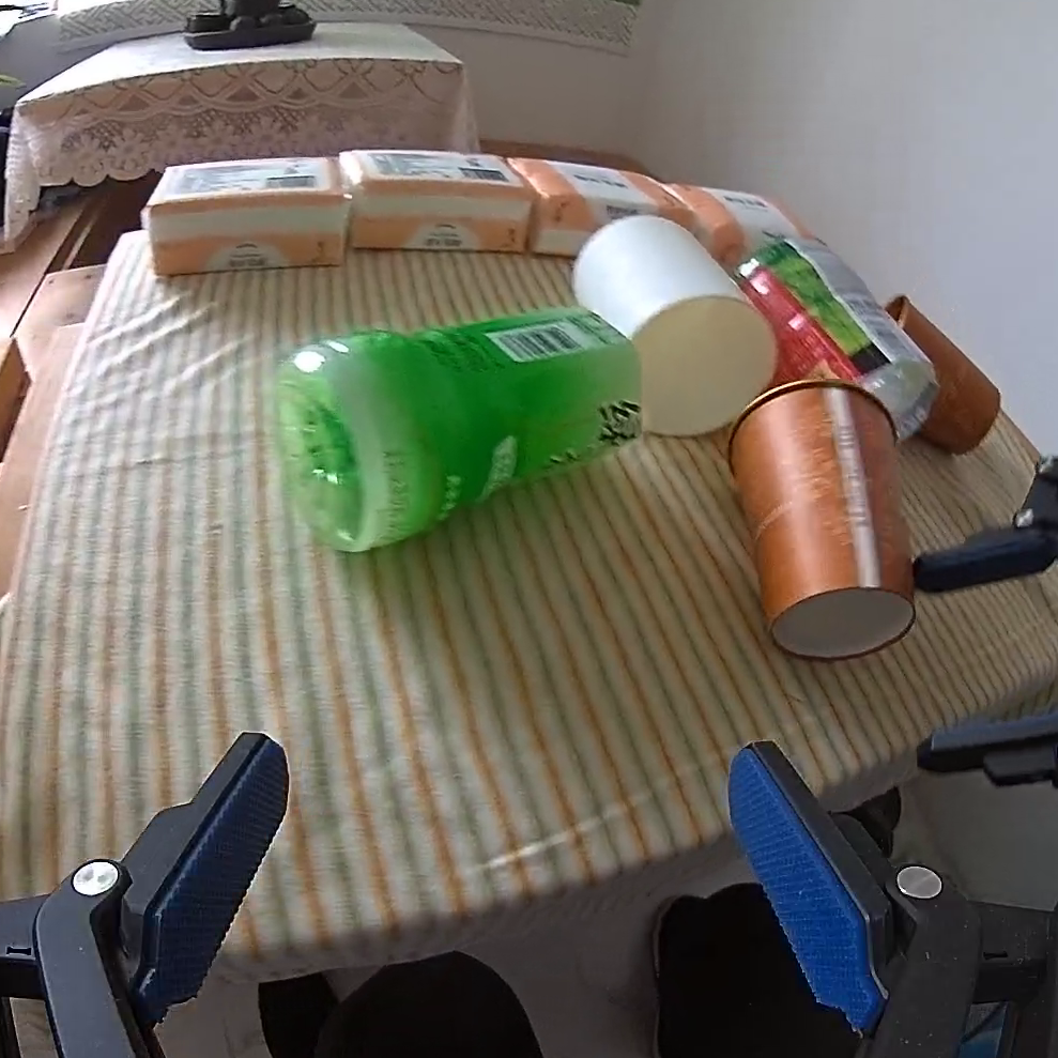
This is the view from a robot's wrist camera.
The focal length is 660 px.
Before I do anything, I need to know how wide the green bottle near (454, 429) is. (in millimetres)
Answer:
57 millimetres or so.
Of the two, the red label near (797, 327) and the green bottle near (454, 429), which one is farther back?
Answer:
It's the red label.
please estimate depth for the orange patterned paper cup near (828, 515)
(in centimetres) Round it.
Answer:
Roughly 20 centimetres.
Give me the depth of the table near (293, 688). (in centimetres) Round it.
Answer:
That's 18 centimetres.
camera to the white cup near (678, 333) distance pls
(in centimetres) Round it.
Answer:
I'd estimate 24 centimetres.
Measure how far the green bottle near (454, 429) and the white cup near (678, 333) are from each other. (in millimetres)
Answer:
Roughly 114 millimetres in a straight line.
